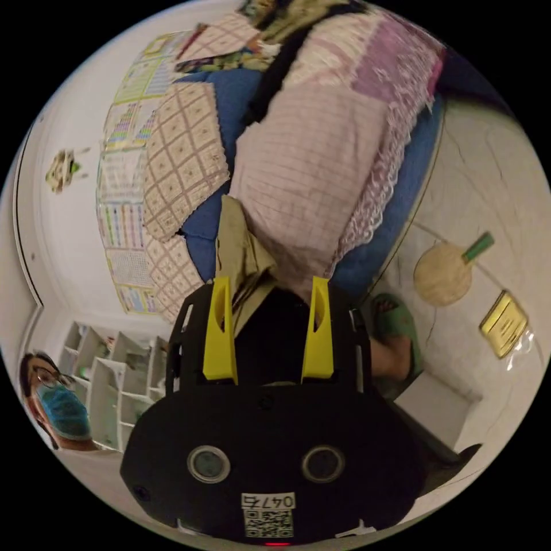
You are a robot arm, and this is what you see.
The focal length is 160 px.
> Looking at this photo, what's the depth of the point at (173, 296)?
Seen from the camera, the point at (173, 296) lies at a depth of 1.209m.
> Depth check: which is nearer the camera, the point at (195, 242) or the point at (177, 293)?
Of the point at (195, 242) and the point at (177, 293), nearest the camera position is the point at (195, 242).
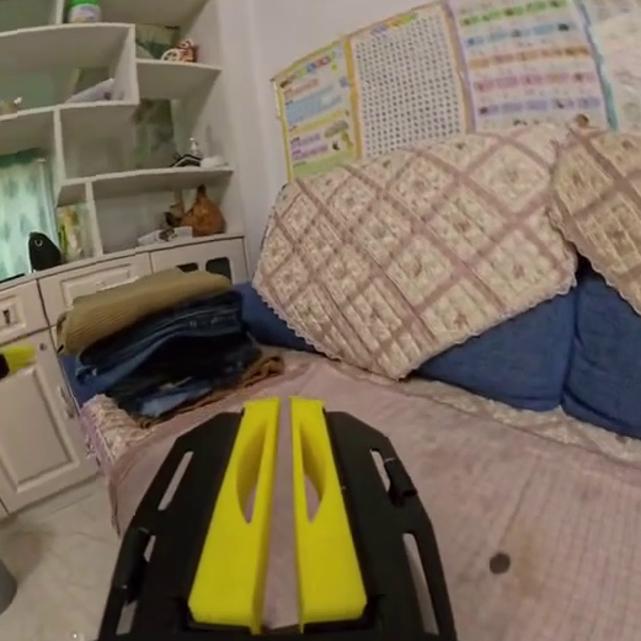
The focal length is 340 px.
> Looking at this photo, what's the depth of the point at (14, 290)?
Seen from the camera, the point at (14, 290) lies at a depth of 1.103m.
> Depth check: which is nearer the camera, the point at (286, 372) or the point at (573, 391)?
Of the point at (286, 372) and the point at (573, 391), nearest the camera position is the point at (573, 391).
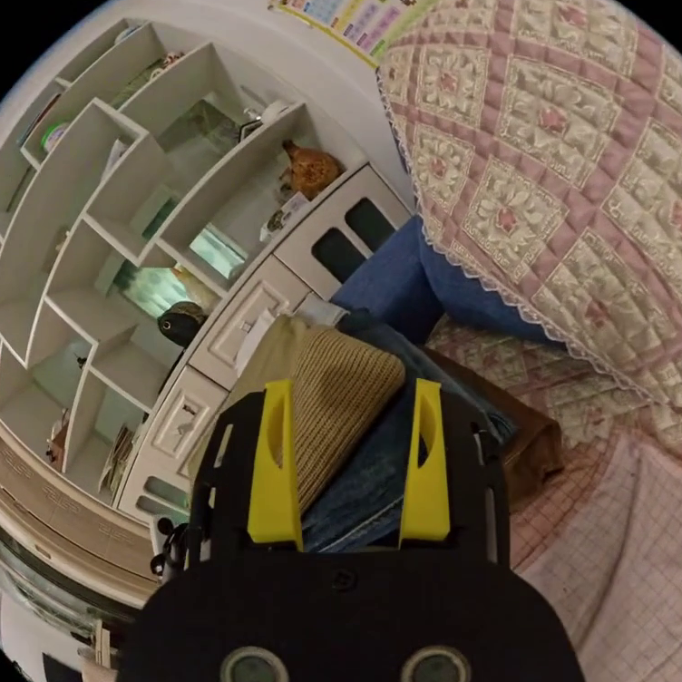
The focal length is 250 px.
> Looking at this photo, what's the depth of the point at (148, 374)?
Seen from the camera, the point at (148, 374) lies at a depth of 1.101m.
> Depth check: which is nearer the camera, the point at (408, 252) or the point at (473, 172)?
Of the point at (408, 252) and the point at (473, 172), nearest the camera position is the point at (473, 172).
